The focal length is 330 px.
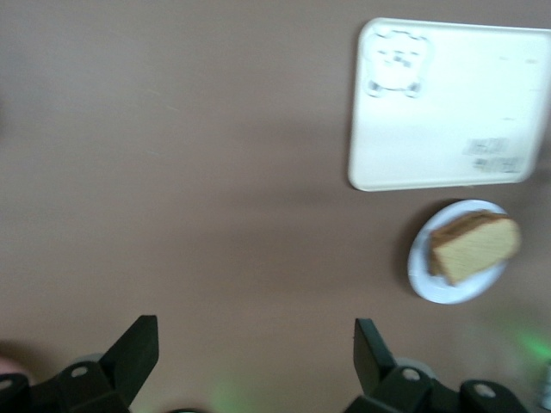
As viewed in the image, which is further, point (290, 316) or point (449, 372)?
point (449, 372)

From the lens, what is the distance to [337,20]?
0.493 meters

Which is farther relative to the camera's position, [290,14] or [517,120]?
[517,120]

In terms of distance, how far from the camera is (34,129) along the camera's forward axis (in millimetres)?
444

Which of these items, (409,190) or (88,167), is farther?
(409,190)

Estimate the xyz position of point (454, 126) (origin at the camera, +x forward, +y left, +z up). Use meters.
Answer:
(0.591, -0.314, 0.150)

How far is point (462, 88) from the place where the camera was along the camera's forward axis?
1.876ft

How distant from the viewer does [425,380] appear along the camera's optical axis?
10.3 centimetres

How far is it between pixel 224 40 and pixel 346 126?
0.747ft

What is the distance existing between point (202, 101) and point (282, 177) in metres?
0.170

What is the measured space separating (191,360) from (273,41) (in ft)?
1.834

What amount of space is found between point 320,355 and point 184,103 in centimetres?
54.3

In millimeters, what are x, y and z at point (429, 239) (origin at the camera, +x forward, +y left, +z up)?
(618, -280, -55)

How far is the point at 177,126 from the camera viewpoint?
0.485m

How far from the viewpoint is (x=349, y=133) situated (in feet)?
1.807

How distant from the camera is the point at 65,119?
0.449 m

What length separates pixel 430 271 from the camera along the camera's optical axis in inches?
25.58

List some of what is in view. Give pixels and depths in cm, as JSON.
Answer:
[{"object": "plate", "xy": [430, 288], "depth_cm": 66.4}]
